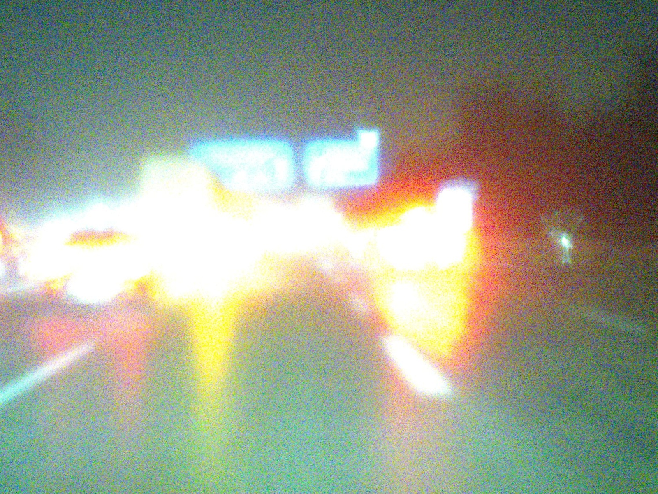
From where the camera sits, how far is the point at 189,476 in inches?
339

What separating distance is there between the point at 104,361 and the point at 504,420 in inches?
226

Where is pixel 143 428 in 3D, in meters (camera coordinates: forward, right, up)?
(10.21, -1.34, -1.31)

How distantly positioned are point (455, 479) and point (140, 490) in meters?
1.89

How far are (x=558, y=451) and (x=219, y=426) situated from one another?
264 centimetres

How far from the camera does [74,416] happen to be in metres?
11.0

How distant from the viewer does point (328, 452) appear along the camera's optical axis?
9506mm

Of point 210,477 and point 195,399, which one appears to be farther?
point 195,399

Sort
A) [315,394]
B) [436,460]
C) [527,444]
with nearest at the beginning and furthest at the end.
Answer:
[436,460] → [527,444] → [315,394]

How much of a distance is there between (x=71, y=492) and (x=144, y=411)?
3.31 metres

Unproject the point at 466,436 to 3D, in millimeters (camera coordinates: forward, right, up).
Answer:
(10080, 978, -1347)

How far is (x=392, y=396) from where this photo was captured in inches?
502

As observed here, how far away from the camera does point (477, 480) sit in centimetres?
850

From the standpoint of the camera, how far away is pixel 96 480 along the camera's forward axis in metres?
8.27

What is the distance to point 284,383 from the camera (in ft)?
43.1

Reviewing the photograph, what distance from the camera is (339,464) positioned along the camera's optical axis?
9.18 m

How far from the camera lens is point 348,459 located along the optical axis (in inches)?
357

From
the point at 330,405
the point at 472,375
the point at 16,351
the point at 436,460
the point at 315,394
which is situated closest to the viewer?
the point at 436,460

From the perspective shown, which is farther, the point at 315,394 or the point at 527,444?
the point at 315,394

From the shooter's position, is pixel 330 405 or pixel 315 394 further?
pixel 315 394

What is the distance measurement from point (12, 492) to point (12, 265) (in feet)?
83.8

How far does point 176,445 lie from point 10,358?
6.21 metres

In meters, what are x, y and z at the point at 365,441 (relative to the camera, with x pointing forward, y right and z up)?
(10.02, 0.26, -1.37)
